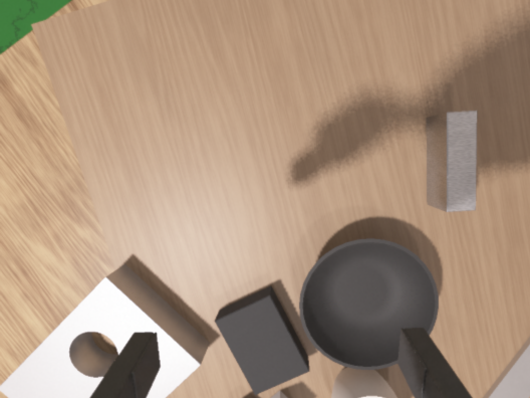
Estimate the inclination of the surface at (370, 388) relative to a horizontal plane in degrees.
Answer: 87°
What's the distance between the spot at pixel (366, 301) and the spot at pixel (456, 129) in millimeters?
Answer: 168 millimetres
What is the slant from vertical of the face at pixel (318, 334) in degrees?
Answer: 28°
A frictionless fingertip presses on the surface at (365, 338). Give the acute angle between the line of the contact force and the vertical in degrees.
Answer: 43°
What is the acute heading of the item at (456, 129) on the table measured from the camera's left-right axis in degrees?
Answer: 86°
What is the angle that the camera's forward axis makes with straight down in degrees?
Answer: 10°
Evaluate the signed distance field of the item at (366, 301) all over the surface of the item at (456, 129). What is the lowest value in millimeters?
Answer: 42 millimetres
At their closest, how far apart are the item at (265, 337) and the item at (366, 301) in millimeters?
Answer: 18 millimetres
